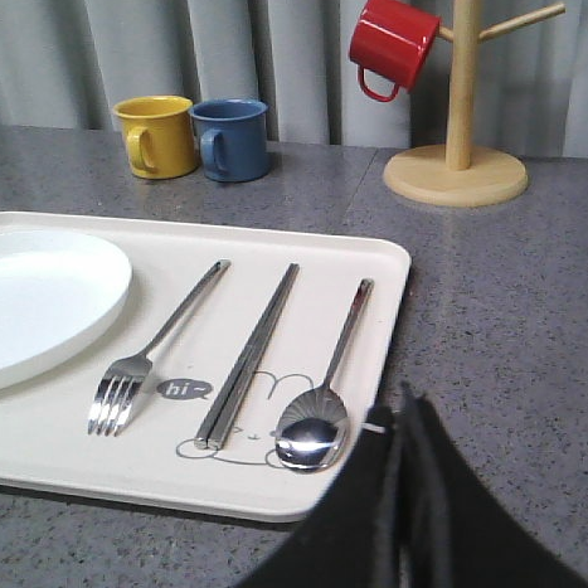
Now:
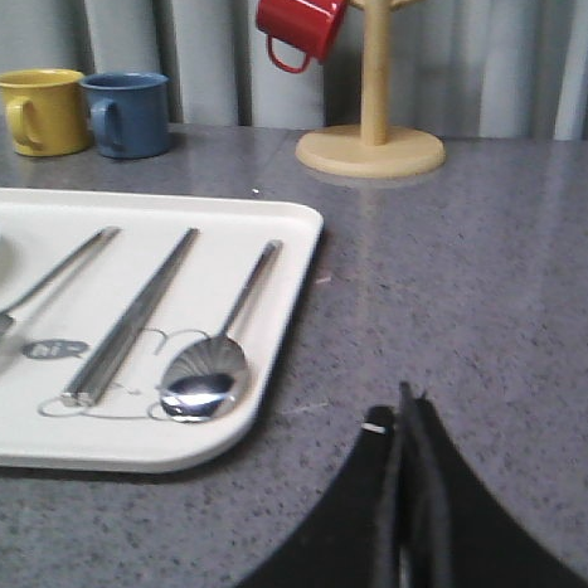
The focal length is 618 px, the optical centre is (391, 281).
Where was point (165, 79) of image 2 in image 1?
[264, 108]
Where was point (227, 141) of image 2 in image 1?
[319, 163]
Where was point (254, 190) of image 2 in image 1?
[346, 220]
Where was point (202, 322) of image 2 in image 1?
[306, 367]
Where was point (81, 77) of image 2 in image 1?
[189, 105]
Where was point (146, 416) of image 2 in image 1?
[265, 462]
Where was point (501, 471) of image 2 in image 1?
[576, 545]
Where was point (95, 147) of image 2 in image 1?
[202, 170]
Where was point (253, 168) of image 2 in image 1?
[344, 193]
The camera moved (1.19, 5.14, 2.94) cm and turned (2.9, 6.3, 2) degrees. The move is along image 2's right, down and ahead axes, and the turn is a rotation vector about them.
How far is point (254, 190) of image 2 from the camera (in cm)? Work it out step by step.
Same point in image 1: (346, 220)
Lens distortion: small
Corrected for the turn = (346, 220) rotated by (-2.9, -6.3, -2) degrees = (276, 254)
Disparity in y = 254 - 190 = 64 px
Pixels from centre = 254 - 281 = -27 px
Depth = (focal length * move down - pixels from centre * move ahead) / disparity = (618 * 5.14 - (-27) * 2.94) / 64 = (3176.52 - (-79.38)) / 64 = 3255.9 / 64 = 50.9 cm
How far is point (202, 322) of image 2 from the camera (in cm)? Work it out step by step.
Same point in image 1: (306, 367)
Lens distortion: small
Corrected for the turn = (306, 367) rotated by (-2.9, -6.3, -2) degrees = (238, 406)
Disparity in y = 406 - 322 = 84 px
Pixels from centre = 406 - 281 = 125 px
Depth = (focal length * move down - pixels from centre * move ahead) / disparity = (618 * 5.14 - 125 * 2.94) / 84 = (3176.52 - 367.5) / 84 = 2809.02 / 84 = 33.4 cm
